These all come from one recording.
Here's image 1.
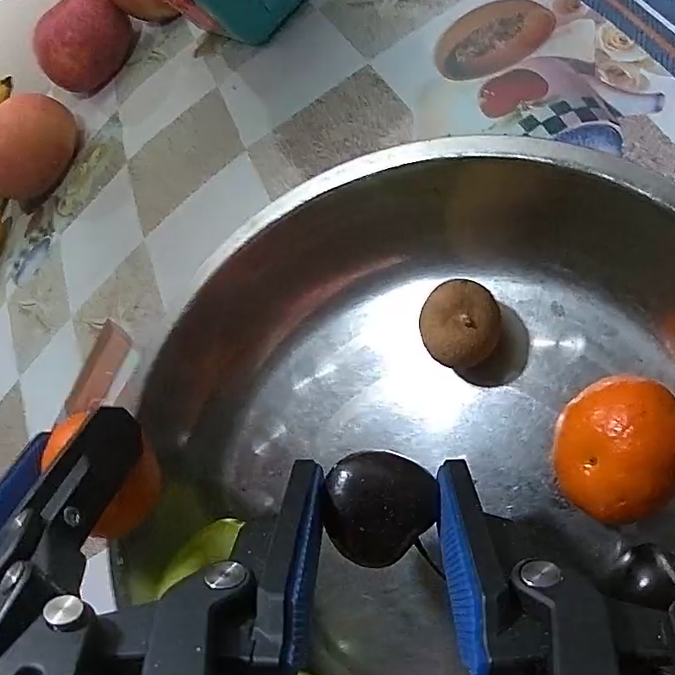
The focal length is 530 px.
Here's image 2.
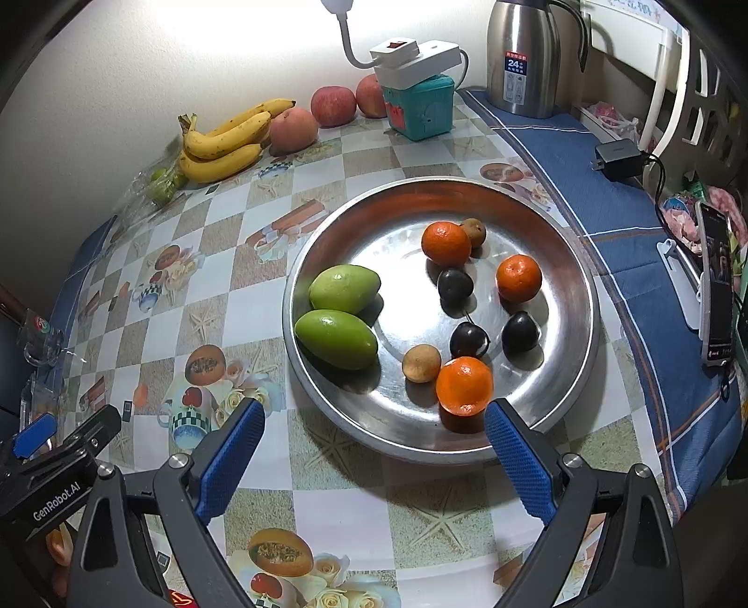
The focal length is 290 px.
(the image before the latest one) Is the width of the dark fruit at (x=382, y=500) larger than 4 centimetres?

No.

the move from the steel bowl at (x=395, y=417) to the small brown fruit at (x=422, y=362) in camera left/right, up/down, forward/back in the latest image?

Right by 1.5 centimetres; up by 3.7 centimetres; back by 0.5 centimetres.

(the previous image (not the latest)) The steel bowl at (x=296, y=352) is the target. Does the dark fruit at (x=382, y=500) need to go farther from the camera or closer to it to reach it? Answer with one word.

Farther.

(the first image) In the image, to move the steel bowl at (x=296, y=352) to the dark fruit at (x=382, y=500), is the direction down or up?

Down.

